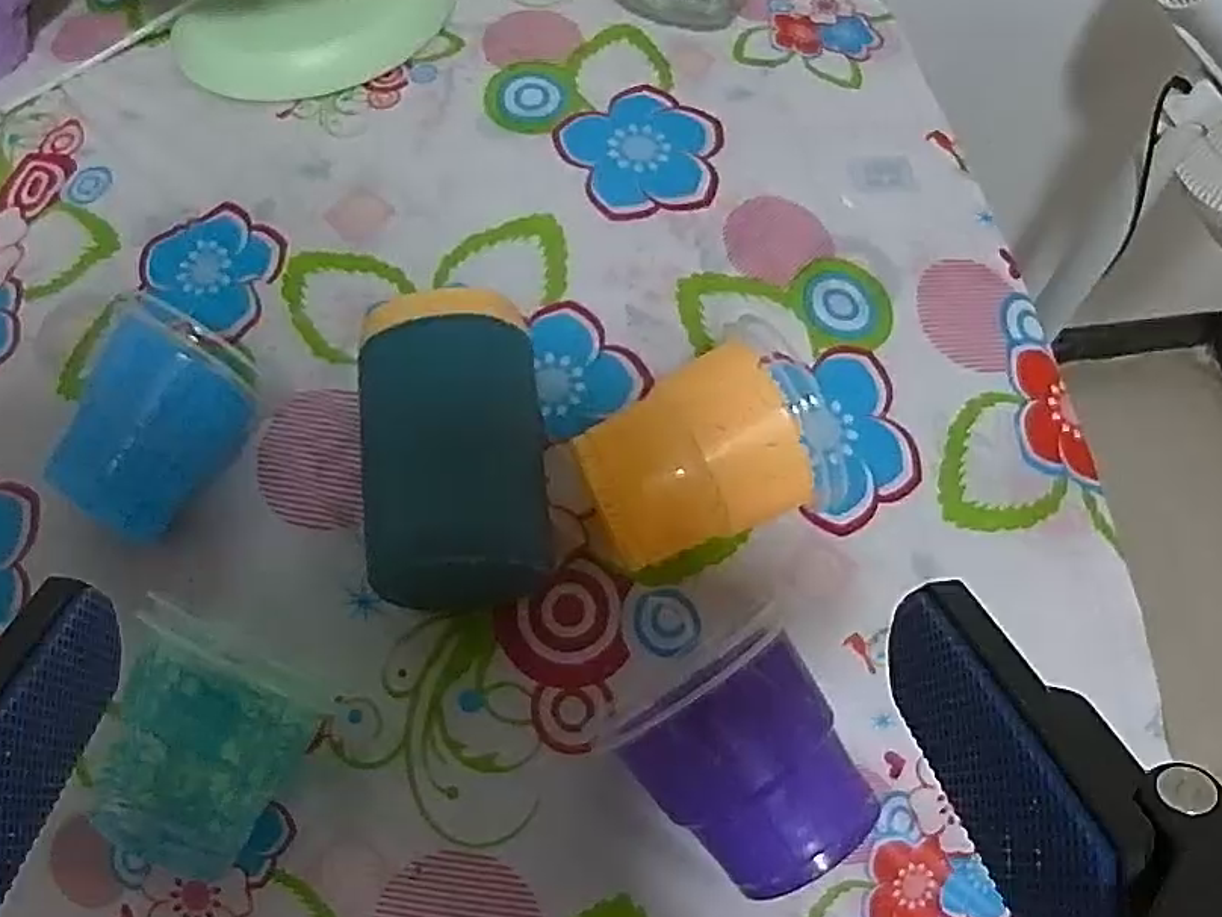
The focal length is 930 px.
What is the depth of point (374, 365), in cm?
33.8
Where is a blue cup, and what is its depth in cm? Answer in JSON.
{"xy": [151, 419], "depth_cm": 32.2}
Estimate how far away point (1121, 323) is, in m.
1.17
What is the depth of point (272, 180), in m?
0.46
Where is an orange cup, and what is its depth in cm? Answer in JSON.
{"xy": [700, 454], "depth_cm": 30.0}
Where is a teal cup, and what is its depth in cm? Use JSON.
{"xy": [197, 742], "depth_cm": 24.9}
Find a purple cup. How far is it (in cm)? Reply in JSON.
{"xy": [753, 764], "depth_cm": 23.8}
